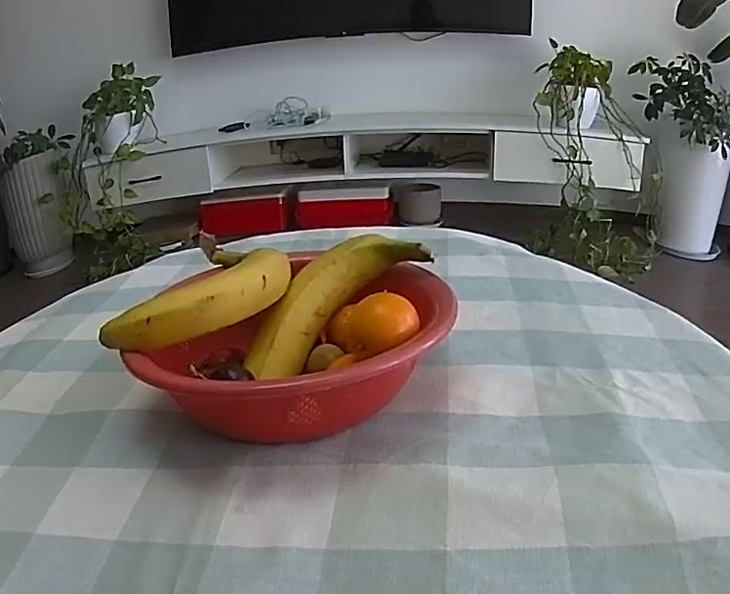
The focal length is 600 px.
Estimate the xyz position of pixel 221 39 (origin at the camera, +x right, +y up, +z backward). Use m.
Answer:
(-0.567, 1.046, -2.174)

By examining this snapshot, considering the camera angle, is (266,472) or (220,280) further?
(220,280)

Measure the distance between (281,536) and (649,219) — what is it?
2207 mm

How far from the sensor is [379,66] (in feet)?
7.36

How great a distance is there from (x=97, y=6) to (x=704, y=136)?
2.35 metres

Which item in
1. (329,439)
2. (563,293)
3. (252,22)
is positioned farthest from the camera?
(252,22)

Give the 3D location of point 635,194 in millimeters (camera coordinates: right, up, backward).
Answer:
(975, 429, -2057)

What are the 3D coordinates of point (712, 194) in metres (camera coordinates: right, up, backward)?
(1.233, 0.453, -1.922)

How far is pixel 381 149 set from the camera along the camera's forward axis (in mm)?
2289

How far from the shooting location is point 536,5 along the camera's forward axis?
6.691 ft

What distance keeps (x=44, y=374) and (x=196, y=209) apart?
205.3 cm

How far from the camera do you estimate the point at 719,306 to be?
166.5 centimetres

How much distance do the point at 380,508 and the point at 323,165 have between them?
212.1 centimetres

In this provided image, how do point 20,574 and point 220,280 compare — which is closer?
point 20,574

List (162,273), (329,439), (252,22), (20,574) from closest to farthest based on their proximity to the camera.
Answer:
(20,574)
(329,439)
(162,273)
(252,22)

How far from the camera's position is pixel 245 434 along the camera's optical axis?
305 mm

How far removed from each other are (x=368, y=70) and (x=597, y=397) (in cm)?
213.9

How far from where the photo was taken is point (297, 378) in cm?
27.0

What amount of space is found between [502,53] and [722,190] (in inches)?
37.88

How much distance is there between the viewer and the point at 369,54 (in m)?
2.22

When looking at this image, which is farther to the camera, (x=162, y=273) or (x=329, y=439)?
(x=162, y=273)

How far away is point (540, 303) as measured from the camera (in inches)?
18.67

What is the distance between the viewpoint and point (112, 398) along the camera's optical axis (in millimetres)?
382
